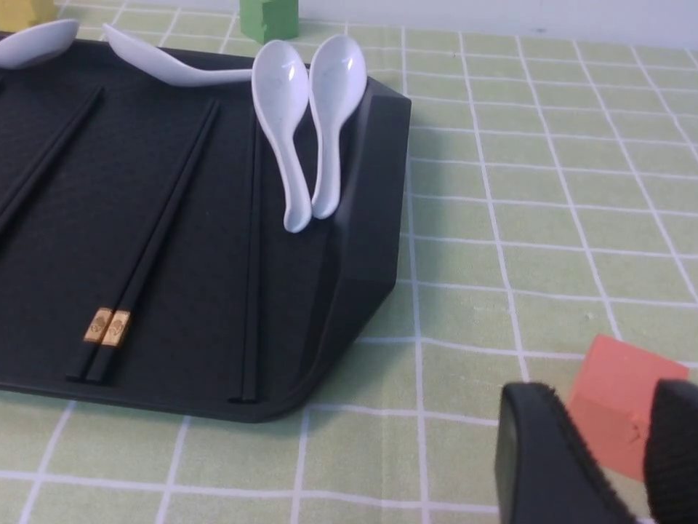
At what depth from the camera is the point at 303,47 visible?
1.782 feet

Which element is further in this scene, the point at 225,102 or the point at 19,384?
the point at 225,102

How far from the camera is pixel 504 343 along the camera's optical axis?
0.32 metres

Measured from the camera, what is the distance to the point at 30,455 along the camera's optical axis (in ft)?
0.82

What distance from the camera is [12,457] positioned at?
250mm

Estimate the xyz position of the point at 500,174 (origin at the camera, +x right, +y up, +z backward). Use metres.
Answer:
(0.098, 0.057, -0.430)

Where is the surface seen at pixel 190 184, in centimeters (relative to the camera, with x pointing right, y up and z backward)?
(-9.4, 4.6, -39.1)

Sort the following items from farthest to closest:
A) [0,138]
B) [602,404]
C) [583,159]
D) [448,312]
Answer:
[583,159] > [0,138] > [448,312] > [602,404]

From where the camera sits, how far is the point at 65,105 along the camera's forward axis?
17.50 inches

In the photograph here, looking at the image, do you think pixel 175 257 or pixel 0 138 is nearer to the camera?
pixel 175 257

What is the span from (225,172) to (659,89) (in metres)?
0.36

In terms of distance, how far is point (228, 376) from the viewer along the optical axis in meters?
0.29

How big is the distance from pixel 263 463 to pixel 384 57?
1.261 ft

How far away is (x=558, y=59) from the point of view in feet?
1.87

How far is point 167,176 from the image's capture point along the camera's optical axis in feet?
1.29

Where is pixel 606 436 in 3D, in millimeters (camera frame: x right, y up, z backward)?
(104, -70, -267)

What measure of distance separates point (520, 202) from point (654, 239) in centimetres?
7.9

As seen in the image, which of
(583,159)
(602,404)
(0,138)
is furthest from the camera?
(583,159)

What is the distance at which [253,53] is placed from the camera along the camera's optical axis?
1.738 ft

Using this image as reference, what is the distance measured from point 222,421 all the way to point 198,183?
169 millimetres

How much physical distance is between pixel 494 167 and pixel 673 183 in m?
0.12

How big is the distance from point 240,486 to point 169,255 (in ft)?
0.46

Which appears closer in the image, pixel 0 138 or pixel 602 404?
pixel 602 404
